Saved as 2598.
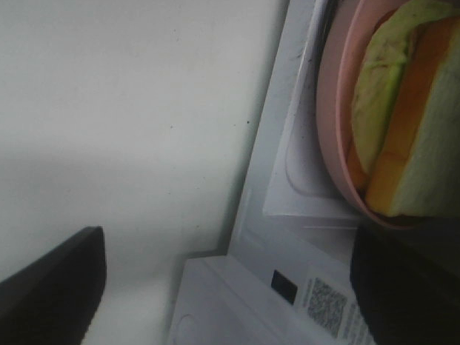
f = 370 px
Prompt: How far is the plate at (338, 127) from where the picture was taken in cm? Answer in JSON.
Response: {"estimate_cm": 21.6}

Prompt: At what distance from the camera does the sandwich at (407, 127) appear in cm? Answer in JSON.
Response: {"estimate_cm": 23.5}

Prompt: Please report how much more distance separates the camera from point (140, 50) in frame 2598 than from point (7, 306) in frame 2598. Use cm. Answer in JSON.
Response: {"estimate_cm": 16.0}

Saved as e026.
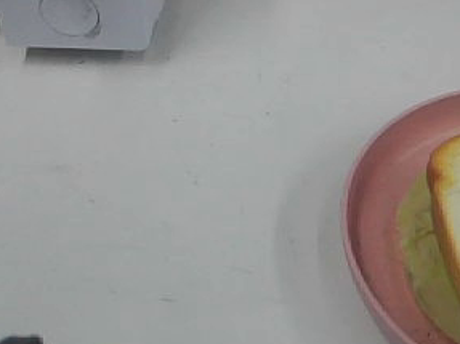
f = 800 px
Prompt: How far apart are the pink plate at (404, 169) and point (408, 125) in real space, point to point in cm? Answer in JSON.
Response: {"estimate_cm": 2.5}

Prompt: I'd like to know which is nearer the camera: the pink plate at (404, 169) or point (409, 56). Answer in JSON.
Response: {"estimate": "pink plate at (404, 169)"}

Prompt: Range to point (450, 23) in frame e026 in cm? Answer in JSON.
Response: {"estimate_cm": 55.9}

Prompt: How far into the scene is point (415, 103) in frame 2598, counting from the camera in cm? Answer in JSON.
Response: {"estimate_cm": 23.3}

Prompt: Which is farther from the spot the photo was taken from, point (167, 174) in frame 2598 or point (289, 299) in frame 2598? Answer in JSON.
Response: {"estimate": "point (167, 174) in frame 2598"}

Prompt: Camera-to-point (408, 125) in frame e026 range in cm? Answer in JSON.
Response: {"estimate_cm": 45.7}

